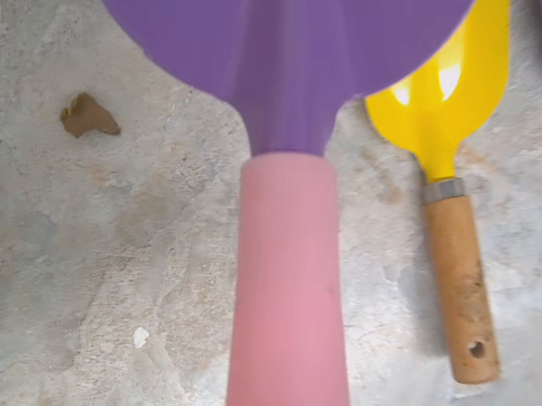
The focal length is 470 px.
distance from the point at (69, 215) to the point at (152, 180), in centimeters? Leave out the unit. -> 3.9
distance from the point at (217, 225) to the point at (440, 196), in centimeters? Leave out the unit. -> 10.4
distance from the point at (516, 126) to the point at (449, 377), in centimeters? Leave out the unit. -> 12.2
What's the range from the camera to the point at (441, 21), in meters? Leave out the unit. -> 0.096
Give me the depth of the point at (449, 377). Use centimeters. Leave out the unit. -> 22.8
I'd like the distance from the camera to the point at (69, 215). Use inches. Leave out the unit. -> 8.4
